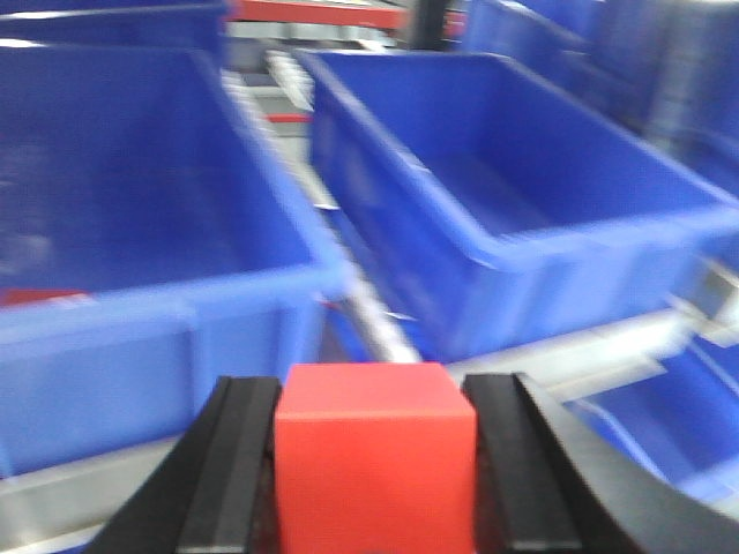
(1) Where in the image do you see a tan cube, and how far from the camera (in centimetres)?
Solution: I can't answer that: there isn't a tan cube in the photo.
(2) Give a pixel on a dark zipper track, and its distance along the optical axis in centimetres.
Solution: There isn't a dark zipper track in this view.
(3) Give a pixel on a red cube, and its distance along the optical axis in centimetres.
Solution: (374, 457), 9 cm
